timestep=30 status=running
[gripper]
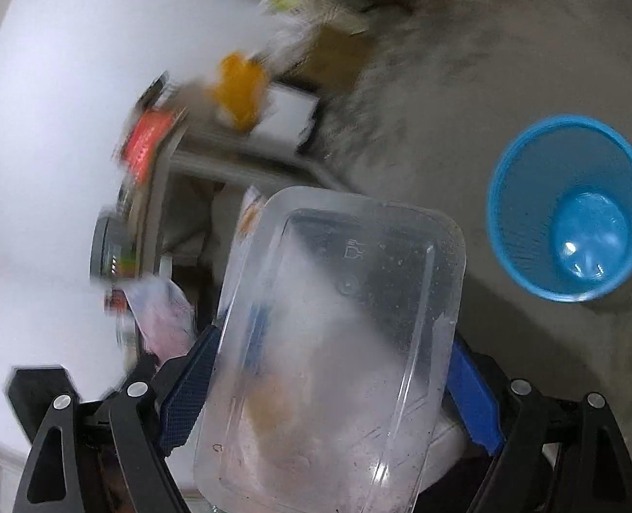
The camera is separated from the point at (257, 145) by 1.55 m.
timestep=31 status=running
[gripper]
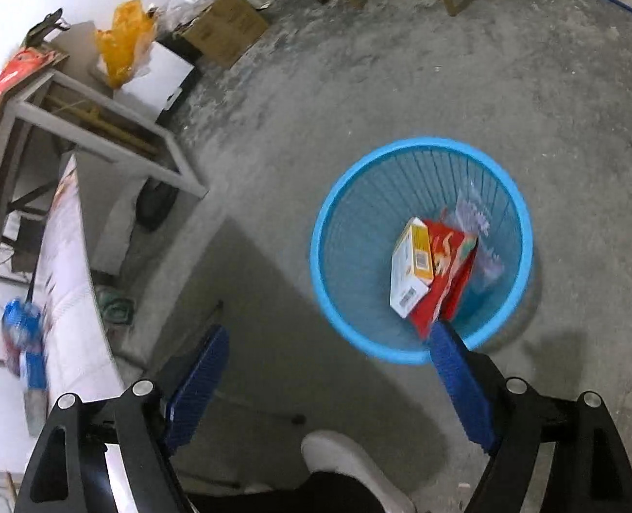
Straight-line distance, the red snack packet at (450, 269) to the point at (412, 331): 0.10 m.
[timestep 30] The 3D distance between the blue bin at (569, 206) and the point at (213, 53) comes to 2.05 m.
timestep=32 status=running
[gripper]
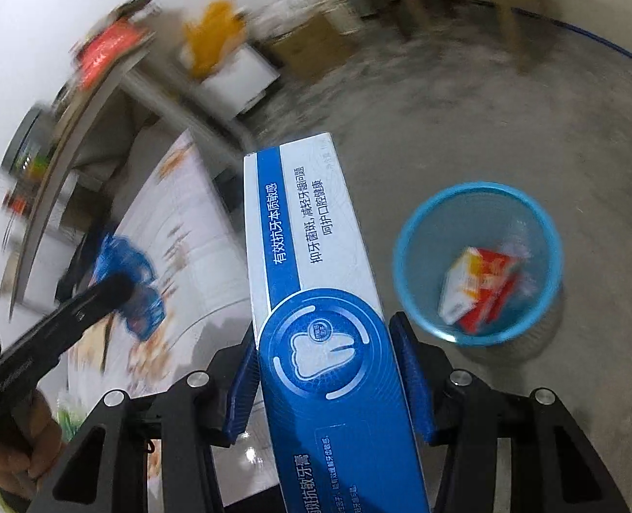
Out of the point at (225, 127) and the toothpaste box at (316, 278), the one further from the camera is the point at (225, 127).
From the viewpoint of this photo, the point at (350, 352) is 0.09 m away.
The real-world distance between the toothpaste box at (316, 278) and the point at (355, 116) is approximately 1.01 m.
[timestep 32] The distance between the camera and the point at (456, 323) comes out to 0.45 m.
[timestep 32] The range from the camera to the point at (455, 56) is 0.81 m.
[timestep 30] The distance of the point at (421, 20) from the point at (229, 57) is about 1.10 m.
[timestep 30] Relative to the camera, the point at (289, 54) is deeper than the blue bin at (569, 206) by 0.74 m.
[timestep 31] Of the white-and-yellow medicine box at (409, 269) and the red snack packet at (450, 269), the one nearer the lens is the red snack packet.
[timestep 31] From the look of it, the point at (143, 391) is 0.07 m from the camera.
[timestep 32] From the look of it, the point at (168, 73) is 0.97 m from the camera.
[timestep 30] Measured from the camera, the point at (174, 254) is 2.08 m away.
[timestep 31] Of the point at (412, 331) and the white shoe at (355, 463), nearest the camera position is the point at (412, 331).
